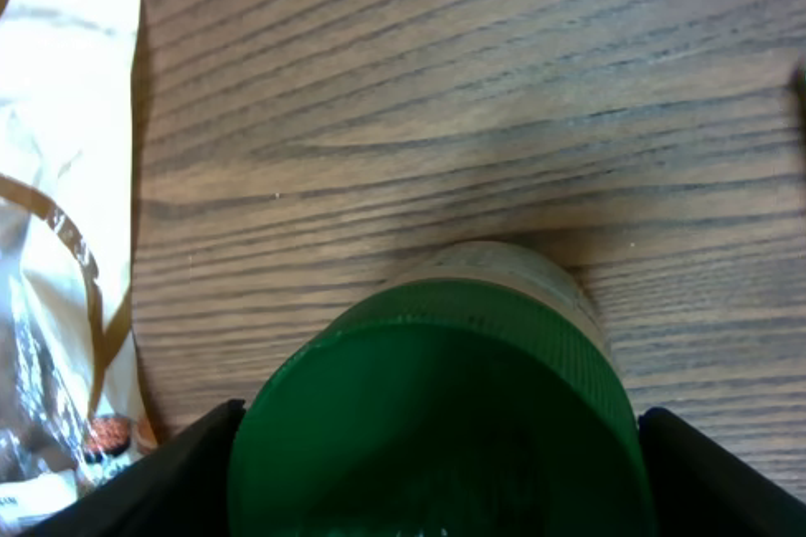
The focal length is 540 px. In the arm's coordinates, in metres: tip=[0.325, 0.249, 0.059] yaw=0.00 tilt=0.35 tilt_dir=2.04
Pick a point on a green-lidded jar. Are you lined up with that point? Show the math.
Green-lidded jar: pixel (438, 423)
Going straight down, the gripper lands at: (448, 433)
Error right in the picture ≈ 0.003 m
Error up in the picture ≈ 0.012 m
Picture right, in the arm's axes = (cos(yaw), sin(yaw)) = (cos(0.00), sin(0.00)) = (1.000, 0.000)
Picture up, in the arm's axes = (-sin(yaw), cos(yaw)) = (0.000, 1.000)
Move = error right * picture right + error up * picture up = 0.003 * (1.000, 0.000) + 0.012 * (0.000, 1.000) = (0.003, 0.012) m
Goal = tip + move = (0.325, 0.249) + (0.003, 0.012) = (0.328, 0.261) m
Distance to move = sqrt(0.003^2 + 0.012^2) = 0.012 m
Lined up (within 0.02 m)? 0.012 < 0.02, so yes
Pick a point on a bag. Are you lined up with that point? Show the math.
Bag: pixel (37, 423)
Going straight down, the gripper lands at: (448, 433)
Error right in the picture ≈ -0.133 m
Error up in the picture ≈ -0.029 m
Picture right, in the arm's axes = (cos(yaw), sin(yaw)) = (cos(0.00), sin(0.00)) = (1.000, 0.000)
Picture up, in the arm's axes = (-sin(yaw), cos(yaw)) = (0.000, 1.000)
Move = error right * picture right + error up * picture up = -0.133 * (1.000, 0.000) + (-0.029) * (0.000, 1.000) = (-0.133, -0.029) m
Goal = tip + move = (0.325, 0.249) + (-0.133, -0.029) = (0.192, 0.220) m
Distance to move = sqrt((-0.133)^2 + (-0.029)^2) = 0.136 m
Lined up (within 0.02 m)? 0.136 >= 0.02, so no
